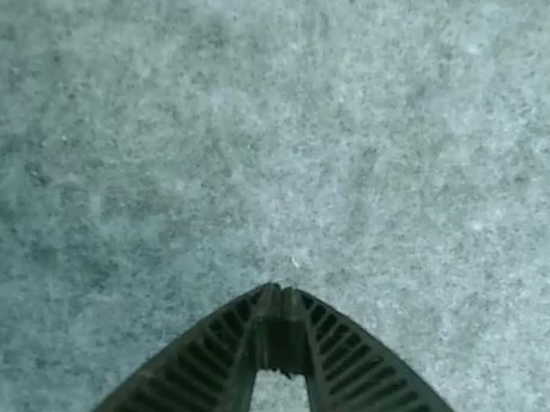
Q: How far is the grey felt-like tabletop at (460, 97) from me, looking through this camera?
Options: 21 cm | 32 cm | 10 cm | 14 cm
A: 14 cm
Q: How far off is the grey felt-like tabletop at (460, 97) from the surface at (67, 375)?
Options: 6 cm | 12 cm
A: 12 cm
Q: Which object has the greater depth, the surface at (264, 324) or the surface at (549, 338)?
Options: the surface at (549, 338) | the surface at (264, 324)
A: the surface at (549, 338)
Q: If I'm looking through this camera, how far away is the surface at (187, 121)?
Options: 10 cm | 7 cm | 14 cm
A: 14 cm
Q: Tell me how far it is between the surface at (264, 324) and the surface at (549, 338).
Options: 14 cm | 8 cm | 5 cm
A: 8 cm
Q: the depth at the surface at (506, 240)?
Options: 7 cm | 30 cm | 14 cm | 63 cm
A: 14 cm
